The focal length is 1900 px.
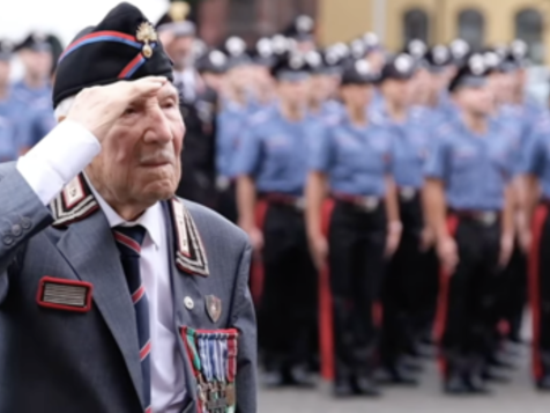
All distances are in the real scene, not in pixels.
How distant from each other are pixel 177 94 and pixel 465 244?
27.3 feet

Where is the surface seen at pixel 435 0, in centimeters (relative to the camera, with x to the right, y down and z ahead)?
(430, -552, 5090)

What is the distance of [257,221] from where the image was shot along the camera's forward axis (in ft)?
40.4

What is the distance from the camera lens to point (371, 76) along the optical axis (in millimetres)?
11590

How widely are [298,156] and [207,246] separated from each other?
8.73 meters

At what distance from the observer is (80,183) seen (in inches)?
136

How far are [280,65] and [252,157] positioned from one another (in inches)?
24.7

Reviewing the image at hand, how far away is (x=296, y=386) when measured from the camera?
1213 centimetres

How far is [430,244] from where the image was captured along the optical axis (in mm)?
12905

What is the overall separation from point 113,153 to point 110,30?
9.6 inches

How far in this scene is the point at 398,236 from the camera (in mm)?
12591

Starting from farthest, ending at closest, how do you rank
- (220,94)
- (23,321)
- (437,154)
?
1. (220,94)
2. (437,154)
3. (23,321)

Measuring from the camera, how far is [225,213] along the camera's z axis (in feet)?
45.7

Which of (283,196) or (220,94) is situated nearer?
(283,196)

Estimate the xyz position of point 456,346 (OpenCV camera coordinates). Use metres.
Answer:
(1.13, 0.87, 11.79)

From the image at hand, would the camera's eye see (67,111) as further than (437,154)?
No

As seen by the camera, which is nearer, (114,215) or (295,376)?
(114,215)

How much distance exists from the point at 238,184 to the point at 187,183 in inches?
79.7

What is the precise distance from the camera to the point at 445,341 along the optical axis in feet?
38.8

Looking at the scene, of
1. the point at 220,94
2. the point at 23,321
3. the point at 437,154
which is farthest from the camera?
the point at 220,94

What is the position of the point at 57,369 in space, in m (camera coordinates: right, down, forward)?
(-0.38, 0.29, 3.33)

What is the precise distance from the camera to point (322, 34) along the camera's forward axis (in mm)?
50352

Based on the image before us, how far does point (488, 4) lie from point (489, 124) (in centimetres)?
4251
